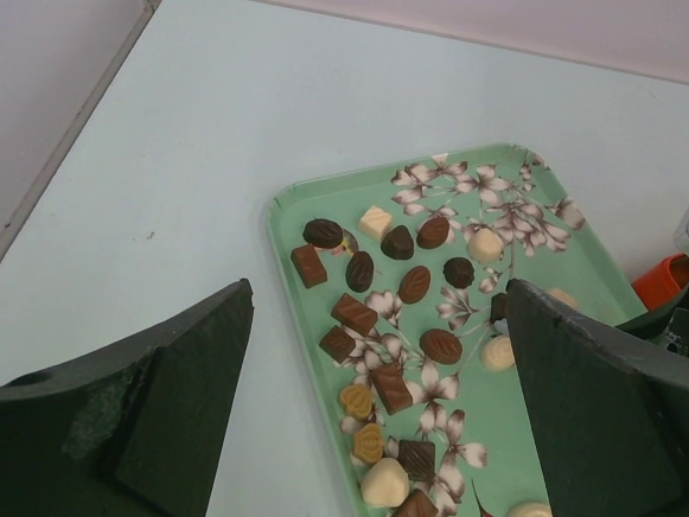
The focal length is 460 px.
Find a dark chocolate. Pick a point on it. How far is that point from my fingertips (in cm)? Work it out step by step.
Where the fingertips would meet: pixel (377, 291), depth ≈ 14.9 cm
Dark chocolate: pixel (457, 270), depth ≈ 41.4 cm
Forward = object depth - fingertip depth = 41.4 - 14.9 = 26.5 cm
Right of the fingertips ≈ 6.8 cm
Down from the fingertips ≈ 1.4 cm
Distance = √(forward² + right² + down²) = √(26.5² + 6.8² + 1.4²) = 27.4 cm
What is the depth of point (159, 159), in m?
0.447
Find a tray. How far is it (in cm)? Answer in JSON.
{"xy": [502, 187], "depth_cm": 49.4}
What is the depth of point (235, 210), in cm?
43.0
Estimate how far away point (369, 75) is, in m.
0.567
